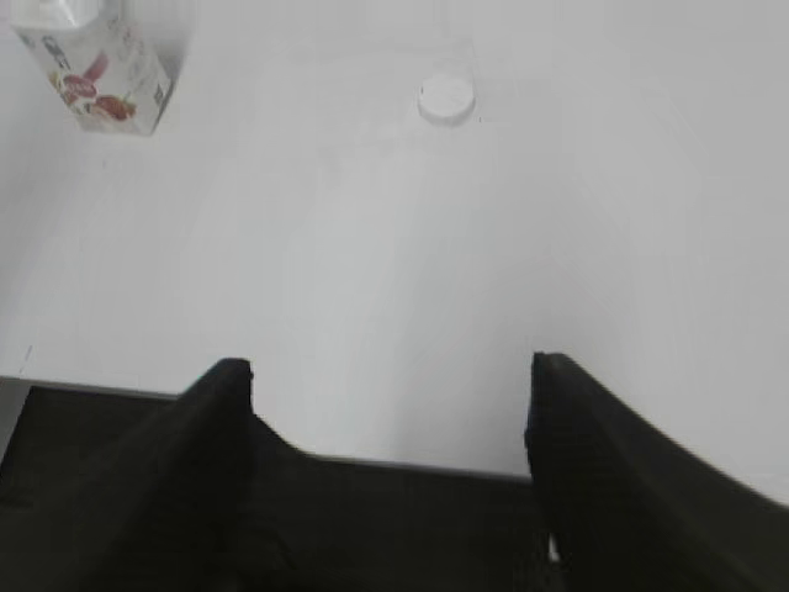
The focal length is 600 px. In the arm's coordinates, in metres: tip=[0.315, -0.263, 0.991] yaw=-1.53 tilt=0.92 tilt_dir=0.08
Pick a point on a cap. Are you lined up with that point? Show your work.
Cap: pixel (444, 98)
Where the gripper would land if lowered straight down: (406, 520)
Offset right in the image ~ 0.033 m
Offset up in the image ~ 0.274 m
Image right, in the arm's axes = (cos(yaw), sin(yaw)) = (cos(-1.53), sin(-1.53)) = (0.041, -0.999)
Image up, in the arm's axes = (-sin(yaw), cos(yaw)) = (0.999, 0.041)
Move = offset right * image right + offset up * image up = 0.033 * (0.041, -0.999) + 0.274 * (0.999, 0.041) = (0.275, -0.022) m
New position = tip + move = (0.315, -0.263) + (0.275, -0.022) = (0.590, -0.285) m
Distance to move = sqrt(0.275**2 + (-0.022)**2) = 0.276 m
Lined up (within 0.02 m)? 0.276 >= 0.02, so no
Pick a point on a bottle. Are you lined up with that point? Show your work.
Bottle: pixel (100, 68)
Where the gripper would land if lowered straight down: (406, 520)
Offset right in the image ~ -0.184 m
Offset up in the image ~ 0.260 m
Image right, in the arm's axes = (cos(yaw), sin(yaw)) = (cos(-1.53), sin(-1.53)) = (0.041, -0.999)
Image up, in the arm's axes = (-sin(yaw), cos(yaw)) = (0.999, 0.041)
Move = offset right * image right + offset up * image up = -0.184 * (0.041, -0.999) + 0.260 * (0.999, 0.041) = (0.252, 0.194) m
New position = tip + move = (0.315, -0.263) + (0.252, 0.194) = (0.567, -0.069) m
Distance to move = sqrt(0.252**2 + 0.194**2) = 0.318 m
Lined up (within 0.02 m)? 0.318 >= 0.02, so no
